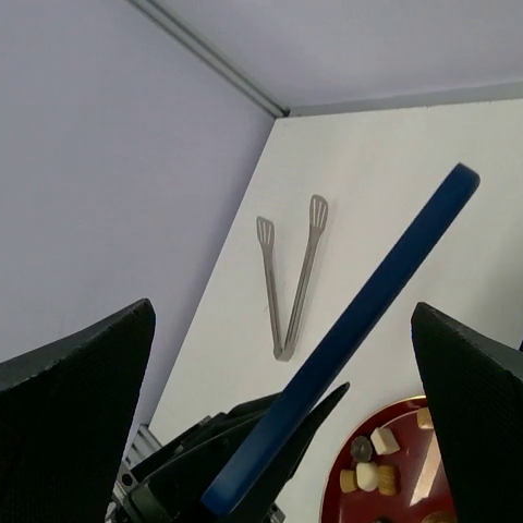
**Question:** how much distance between gripper fingers and the red plate seen at <422, 498>
A rough figure will do.
**Answer:** ~0.42 metres

